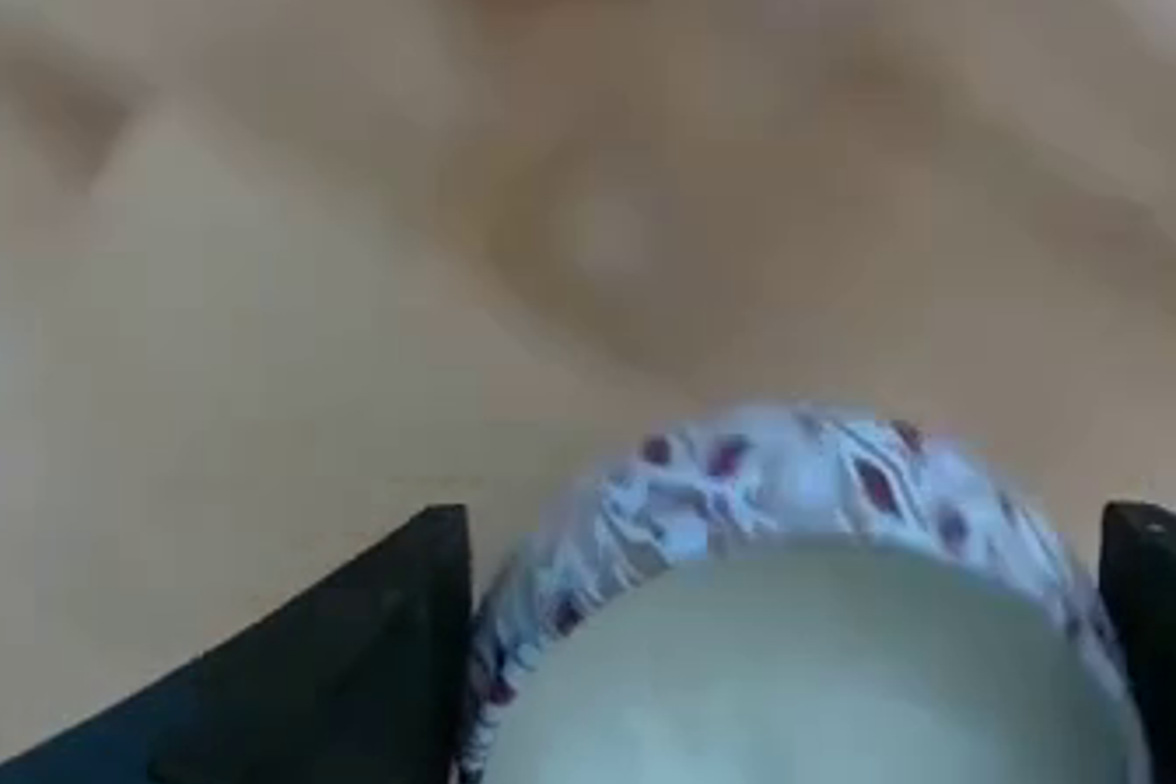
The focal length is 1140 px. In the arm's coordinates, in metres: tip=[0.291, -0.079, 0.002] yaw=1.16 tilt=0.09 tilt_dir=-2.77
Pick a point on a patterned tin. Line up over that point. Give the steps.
Patterned tin: at (792, 712)
Going straight down, the gripper lands at: (811, 574)
Gap right in the picture ≈ -0.002 m
Gap up in the picture ≈ -0.006 m
Picture right, in the arm's axes = (cos(yaw), sin(yaw)) = (cos(1.16), sin(1.16)) = (0.399, 0.917)
Picture up, in the arm's axes = (-sin(yaw), cos(yaw)) = (-0.917, 0.399)
Move = gap right × picture right + gap up × picture up = -0.002 × (0.399, 0.917) + (-0.006) × (-0.917, 0.399) = (0.005, -0.004) m
Target = tip + move = (0.291, -0.079) + (0.005, -0.004) = (0.296, -0.083) m
Length of the move = √(0.005² + (-0.004)²) = 0.006 m
Already lined up (within 0.02 m)? 0.006 < 0.02, so yes
